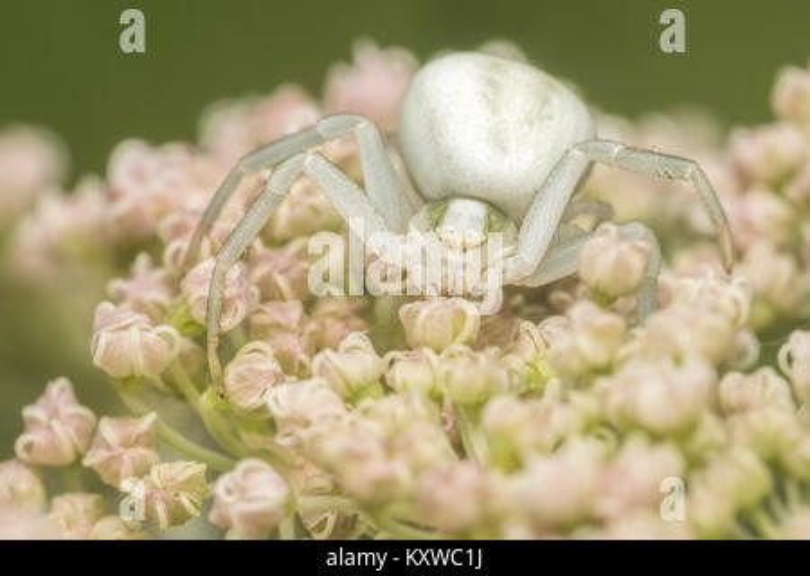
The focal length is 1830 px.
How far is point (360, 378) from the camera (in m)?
0.06
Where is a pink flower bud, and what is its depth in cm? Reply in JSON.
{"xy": [657, 395], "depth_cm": 5.2}
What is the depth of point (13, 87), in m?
0.08
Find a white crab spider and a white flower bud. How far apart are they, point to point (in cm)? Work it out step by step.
White crab spider: at (461, 177), depth: about 6.2 cm
White flower bud: at (54, 427), depth: about 6.1 cm
Offset in the image plane: about 1.6 cm
Depth offset = 6.2 - 6.1 = 0.1 cm
Straight-line distance = sqrt(offset in the image plane^2 + depth offset^2) = sqrt(1.6^2 + 0.1^2) = 1.6 cm
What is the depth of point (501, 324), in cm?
6.0
